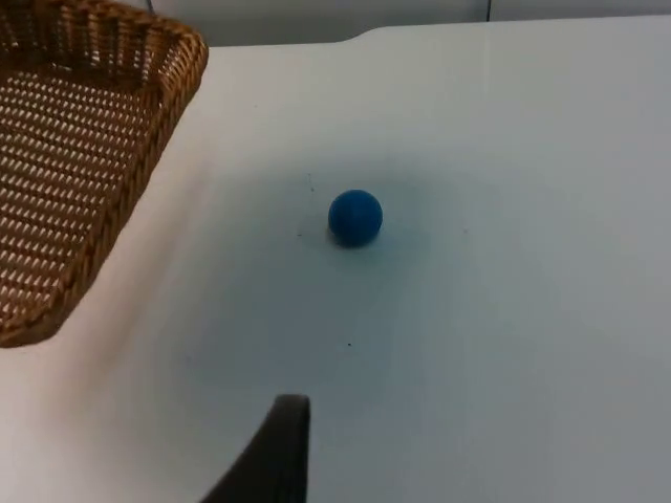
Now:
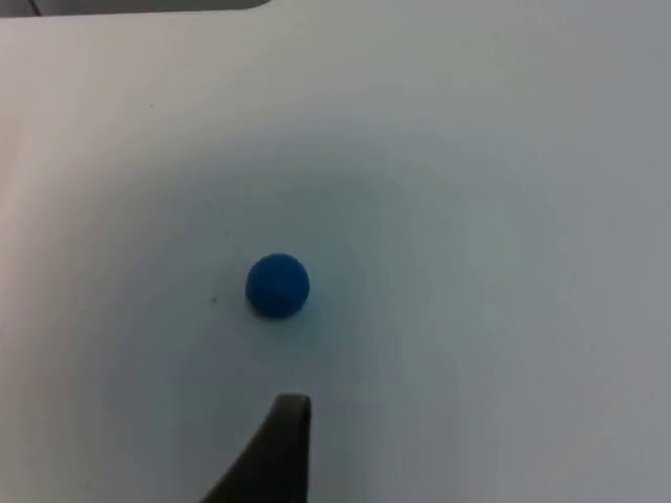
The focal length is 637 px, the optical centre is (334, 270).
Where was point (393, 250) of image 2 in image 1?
[457, 203]
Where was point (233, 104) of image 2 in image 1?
[321, 102]
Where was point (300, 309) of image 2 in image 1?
[373, 243]
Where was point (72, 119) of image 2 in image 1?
[190, 113]
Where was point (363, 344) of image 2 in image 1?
[428, 269]
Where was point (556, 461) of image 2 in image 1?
[607, 361]
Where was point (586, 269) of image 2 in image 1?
[634, 218]
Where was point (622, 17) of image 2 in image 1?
[663, 41]
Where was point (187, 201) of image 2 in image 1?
[279, 167]
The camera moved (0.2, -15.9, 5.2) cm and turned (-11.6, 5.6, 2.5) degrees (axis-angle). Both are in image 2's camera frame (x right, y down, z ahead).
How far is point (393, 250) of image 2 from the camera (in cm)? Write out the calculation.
Match in image 1: (457, 203)
Lens distortion: small
Corrected for the turn = (457, 203) rotated by (11.6, -5.6, -2.5) degrees = (391, 66)
Parallax in y = 66 - 250 = -184 px
Pixels from centre = 66 - 270 = -204 px
Depth = (focal length · move down - pixels from centre · move ahead) / parallax = (637 · (-15.9) - (-204) · 5.2) / (-184) = (-10128.3 - (-1060.8)) / (-184) = -9067.5 / (-184) = 49.3 cm
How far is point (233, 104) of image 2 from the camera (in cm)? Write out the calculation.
Match in image 1: (321, 102)
Lens distortion: small
Corrected for the turn = (321, 102) rotated by (11.6, -5.6, -2.5) degrees = (244, -46)
Parallax in y = -46 - 104 = -150 px
Pixels from centre = -46 - 270 = -316 px
Depth = (focal length · move down - pixels from centre · move ahead) / parallax = (637 · (-15.9) - (-316) · 5.2) / (-150) = (-10128.3 - (-1643.2)) / (-150) = -8485.1 / (-150) = 56.6 cm
